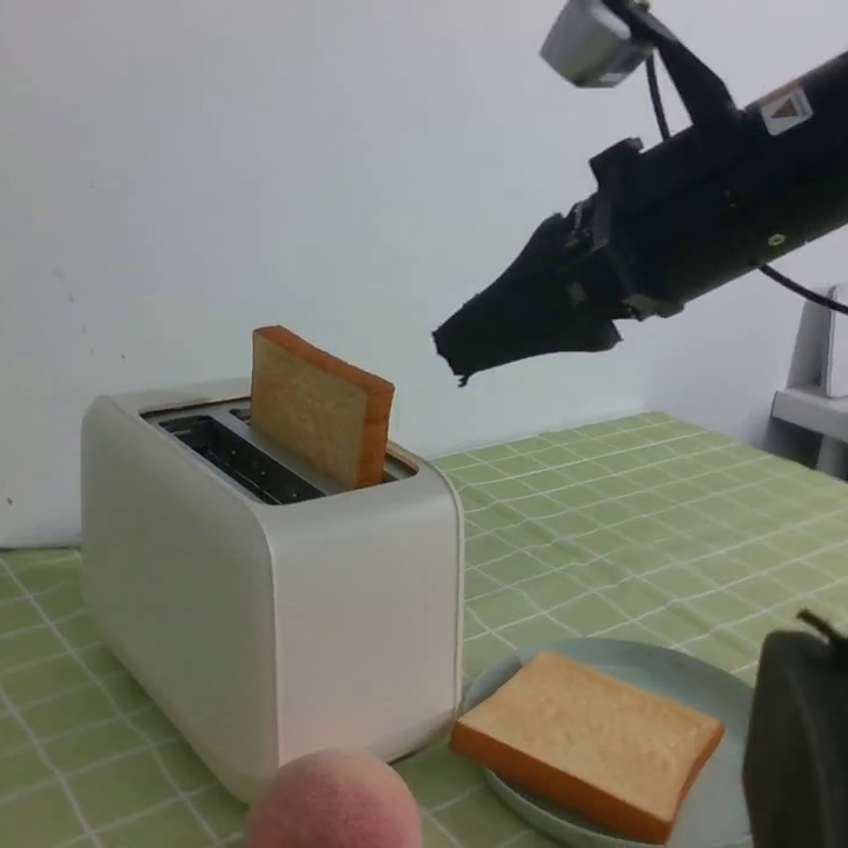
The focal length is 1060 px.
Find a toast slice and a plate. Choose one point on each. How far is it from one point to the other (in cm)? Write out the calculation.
Toast slice: at (601, 746), depth ≈ 56.5 cm
Plate: at (658, 669), depth ≈ 68.1 cm
Gap across the image ≈ 5.9 cm
Depth gap = 68.1 - 56.5 = 11.6 cm
Straight-line distance = √(gap across the image² + depth gap²) = √(5.9² + 11.6²) = 13.0 cm
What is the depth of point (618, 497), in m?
1.013
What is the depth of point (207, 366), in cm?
88.6
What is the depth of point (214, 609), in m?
0.516
